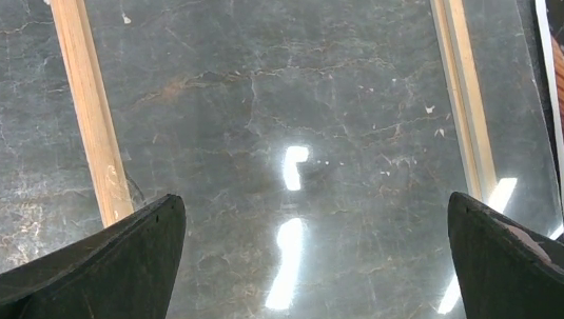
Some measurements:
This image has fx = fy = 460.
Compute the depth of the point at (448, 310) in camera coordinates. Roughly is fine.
42 centimetres
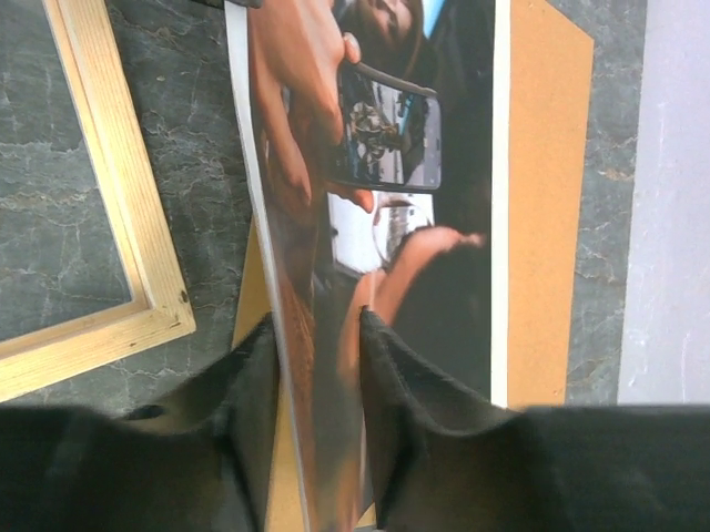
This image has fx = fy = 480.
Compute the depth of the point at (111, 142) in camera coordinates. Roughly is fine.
19 centimetres
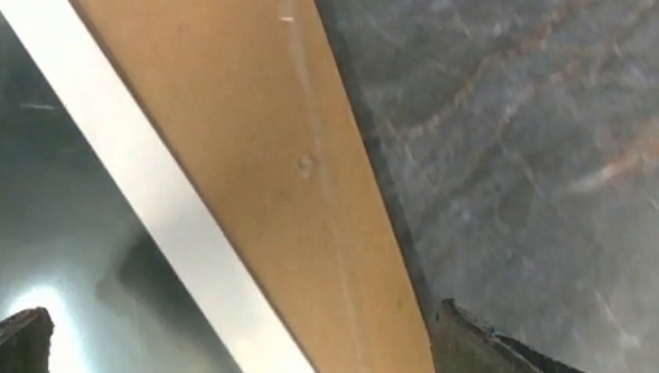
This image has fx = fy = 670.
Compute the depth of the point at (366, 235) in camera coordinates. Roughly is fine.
16 centimetres
